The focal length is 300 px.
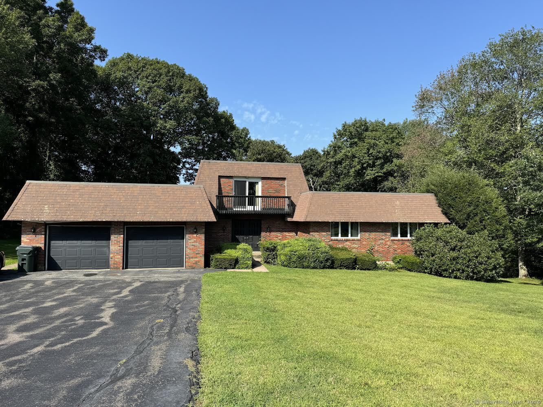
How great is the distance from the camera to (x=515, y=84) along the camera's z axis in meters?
23.3

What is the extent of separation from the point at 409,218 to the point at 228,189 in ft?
41.1

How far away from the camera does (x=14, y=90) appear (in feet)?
72.3

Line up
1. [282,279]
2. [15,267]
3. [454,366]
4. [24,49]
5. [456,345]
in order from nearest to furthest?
[454,366] < [456,345] < [282,279] < [15,267] < [24,49]

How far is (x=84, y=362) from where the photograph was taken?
4941 millimetres

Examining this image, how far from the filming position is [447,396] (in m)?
3.96

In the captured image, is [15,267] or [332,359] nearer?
[332,359]

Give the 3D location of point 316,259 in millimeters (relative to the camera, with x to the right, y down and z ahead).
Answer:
(2424, 3052, 16109)

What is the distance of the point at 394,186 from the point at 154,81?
28.6m

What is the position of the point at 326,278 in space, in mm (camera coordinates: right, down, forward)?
(2412, 3303, 13156)

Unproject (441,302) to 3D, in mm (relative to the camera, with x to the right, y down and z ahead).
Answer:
(5393, 3149, 9453)

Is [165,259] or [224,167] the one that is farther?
[224,167]

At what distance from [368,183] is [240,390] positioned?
118ft

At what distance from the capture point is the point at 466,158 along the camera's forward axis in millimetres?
22312

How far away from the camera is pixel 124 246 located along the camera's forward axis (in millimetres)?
15195

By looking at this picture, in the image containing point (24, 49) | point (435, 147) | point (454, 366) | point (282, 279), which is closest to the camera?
point (454, 366)

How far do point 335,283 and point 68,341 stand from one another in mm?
8919

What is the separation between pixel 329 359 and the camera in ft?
16.1

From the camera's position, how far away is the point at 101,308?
8258mm

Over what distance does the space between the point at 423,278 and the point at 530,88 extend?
1845 centimetres

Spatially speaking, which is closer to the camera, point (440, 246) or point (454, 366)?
point (454, 366)

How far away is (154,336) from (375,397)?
14.3 feet

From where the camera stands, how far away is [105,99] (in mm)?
31531
